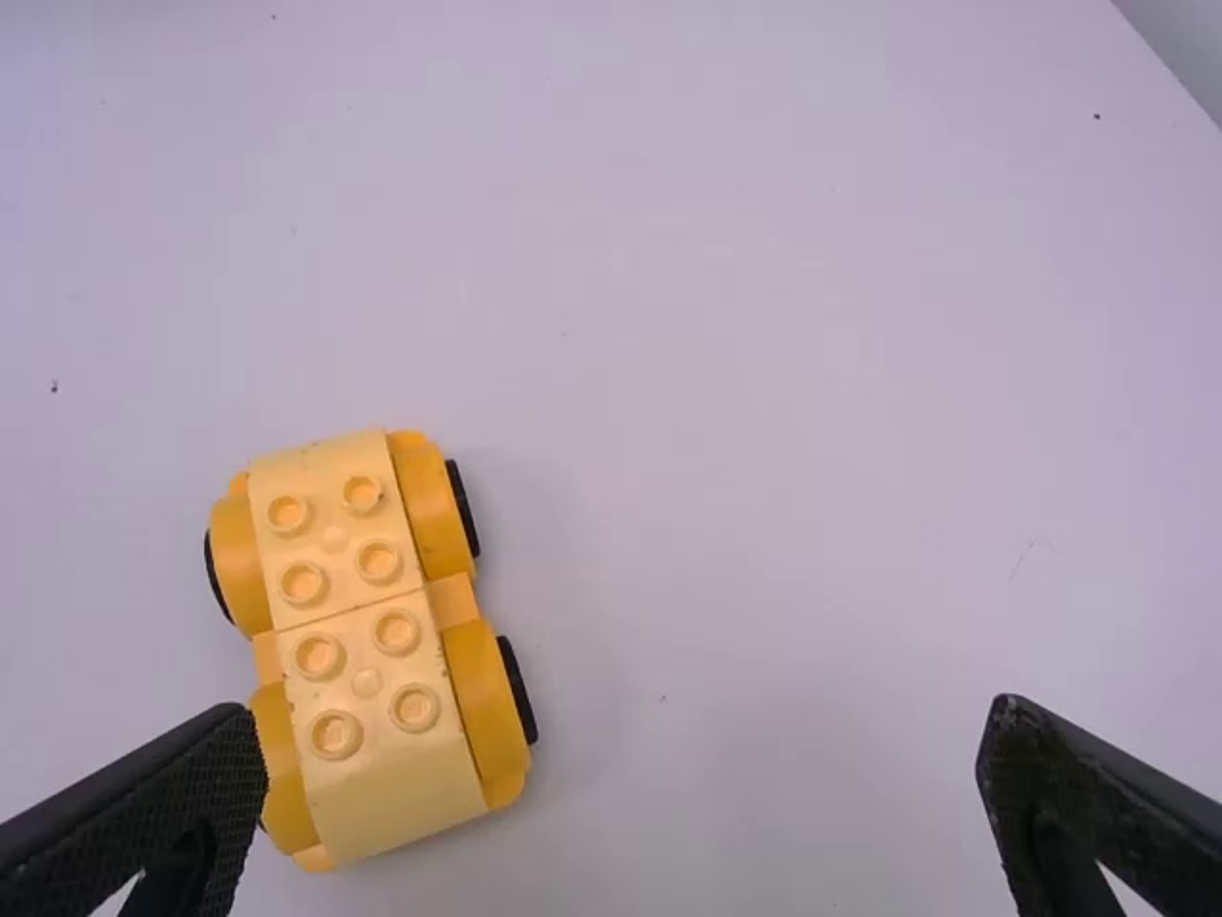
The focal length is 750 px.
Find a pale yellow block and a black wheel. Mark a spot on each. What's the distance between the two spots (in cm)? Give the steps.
Pale yellow block: at (333, 533), depth ≈ 16.2 cm
Black wheel: at (451, 467), depth ≈ 19.0 cm
Gap across the image ≈ 2.4 cm
Depth gap = 19.0 − 16.2 = 2.8 cm
Total distance = √(gap across the image² + depth gap²) = √(2.4² + 2.8²) = 3.7 cm
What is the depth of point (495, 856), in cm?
17.6
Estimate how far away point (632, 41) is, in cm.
28.9
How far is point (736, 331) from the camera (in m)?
0.24
